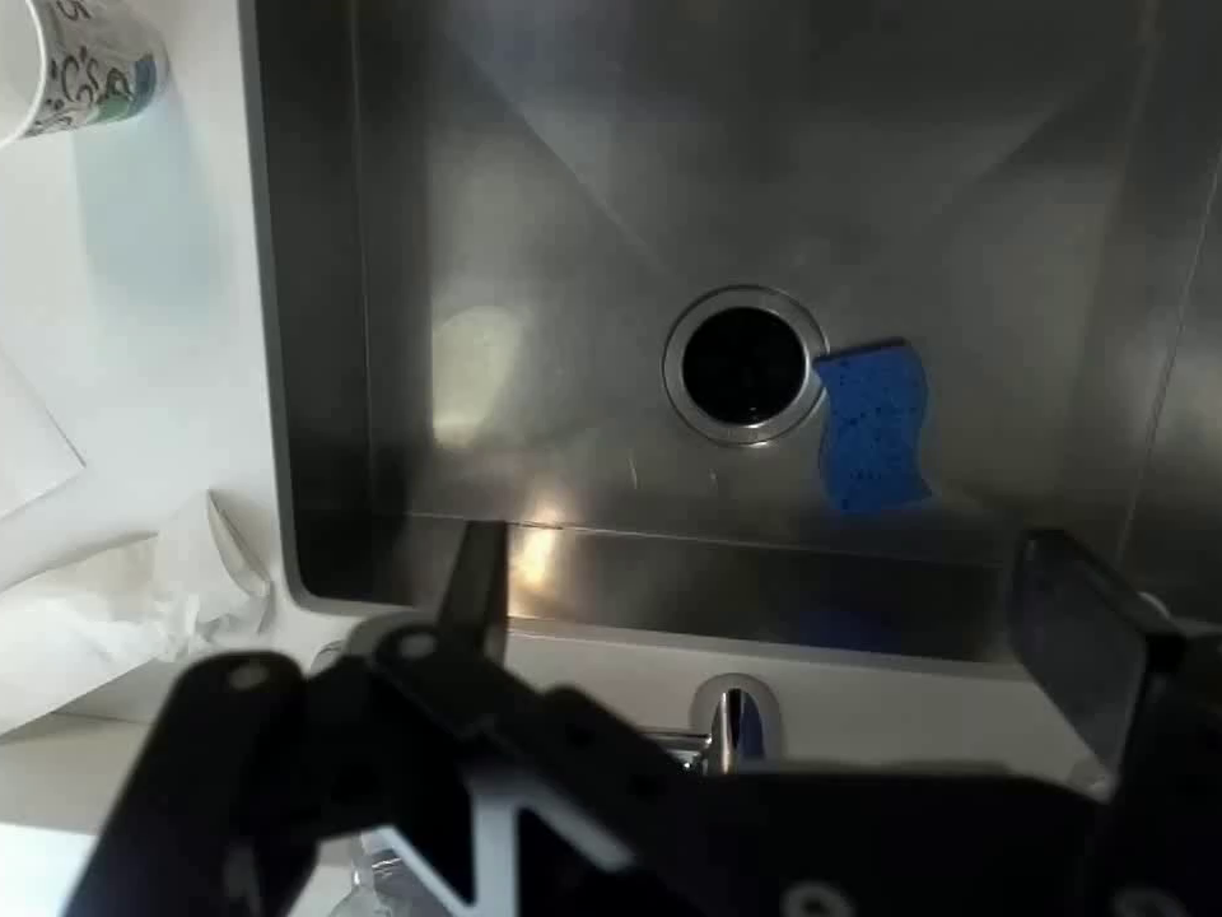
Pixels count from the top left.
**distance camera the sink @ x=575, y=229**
65.1cm

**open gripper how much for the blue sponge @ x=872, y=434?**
7.0cm

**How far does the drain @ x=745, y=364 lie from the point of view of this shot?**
66.9cm

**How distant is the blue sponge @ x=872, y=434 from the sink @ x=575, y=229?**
25.6cm

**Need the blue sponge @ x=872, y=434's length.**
12.9cm

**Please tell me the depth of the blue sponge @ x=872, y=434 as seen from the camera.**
66.8cm

